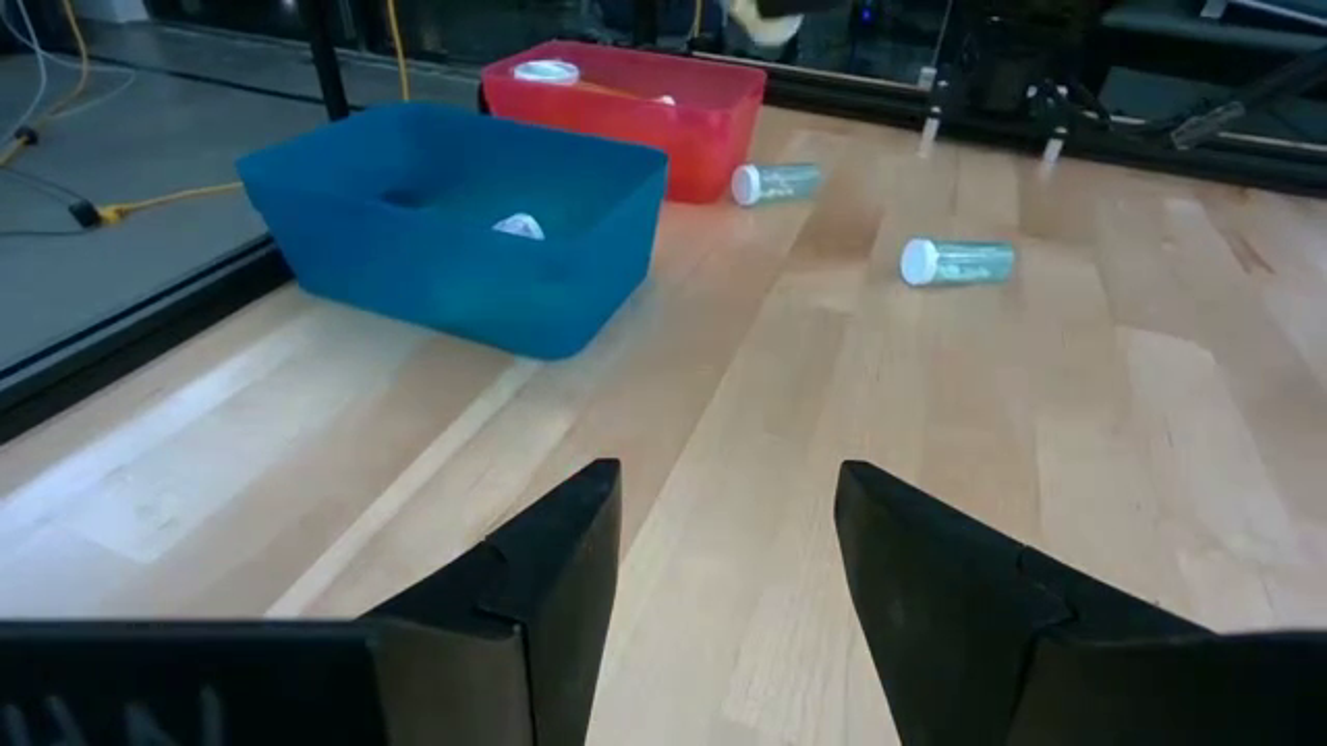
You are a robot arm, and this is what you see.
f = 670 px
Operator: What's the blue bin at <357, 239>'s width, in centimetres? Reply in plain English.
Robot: Side to side, the width of the blue bin at <357, 239> is about 19.8 cm.
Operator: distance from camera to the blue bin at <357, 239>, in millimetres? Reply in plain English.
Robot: The blue bin at <357, 239> has a depth from the camera of 312 mm.
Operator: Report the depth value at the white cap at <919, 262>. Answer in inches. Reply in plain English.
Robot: The white cap at <919, 262> appears at a camera distance of 15.4 in.
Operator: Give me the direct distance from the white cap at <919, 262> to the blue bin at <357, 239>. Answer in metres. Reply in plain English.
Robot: The distance separating the white cap at <919, 262> and the blue bin at <357, 239> is roughly 0.302 m.
